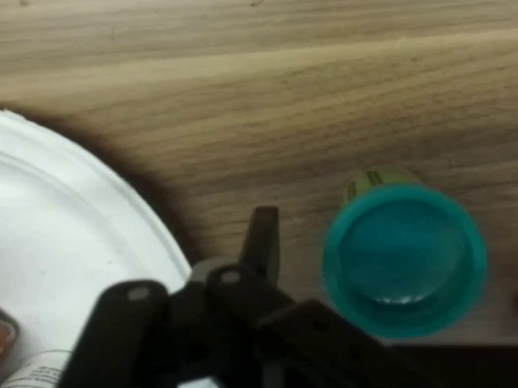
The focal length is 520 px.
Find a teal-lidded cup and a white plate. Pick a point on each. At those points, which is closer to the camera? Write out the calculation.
Teal-lidded cup: at (405, 259), depth ≈ 16.3 cm
White plate: at (52, 229), depth ≈ 21.4 cm
Depths: 16.3 < 21.4
Closer to the camera: teal-lidded cup
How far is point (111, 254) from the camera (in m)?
0.21
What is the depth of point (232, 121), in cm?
20.4
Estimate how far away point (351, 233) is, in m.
0.16
